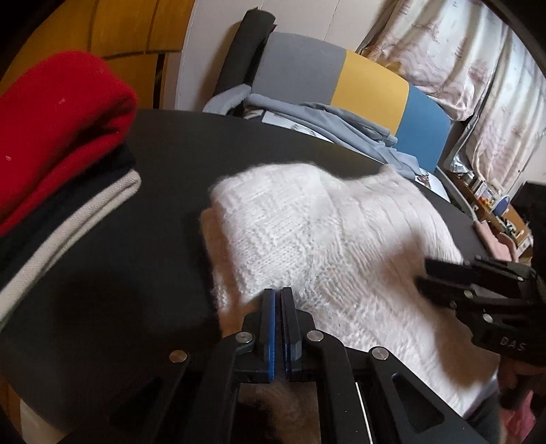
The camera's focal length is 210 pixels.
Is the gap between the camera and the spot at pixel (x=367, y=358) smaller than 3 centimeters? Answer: no
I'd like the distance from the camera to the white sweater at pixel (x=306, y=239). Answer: 13.7 centimeters
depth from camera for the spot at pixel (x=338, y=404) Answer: 4.4 centimeters
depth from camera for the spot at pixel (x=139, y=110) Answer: 33.7 centimeters
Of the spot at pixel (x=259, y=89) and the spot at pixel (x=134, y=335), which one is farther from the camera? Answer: the spot at pixel (x=259, y=89)
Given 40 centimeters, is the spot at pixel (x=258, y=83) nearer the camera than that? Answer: no
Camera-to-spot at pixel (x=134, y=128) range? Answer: 28.0 centimeters
